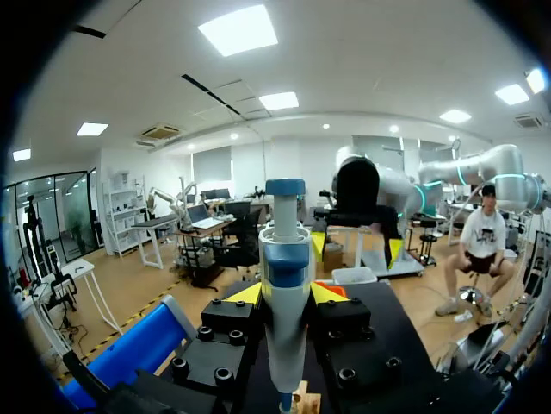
how much further is pixel [238, 145] than pixel [154, 142] from the cam
Give it in feet. -> Around 5 ft.
Let me know the depth of pixel [242, 182]. Give it in feet. -> Around 18 ft.
I need to know which is nearer the camera, pixel [144, 285] or pixel [403, 139]. -> Pixel [144, 285].
For pixel [411, 158] and pixel [392, 96], which is farther from the camera? -> Pixel [411, 158].
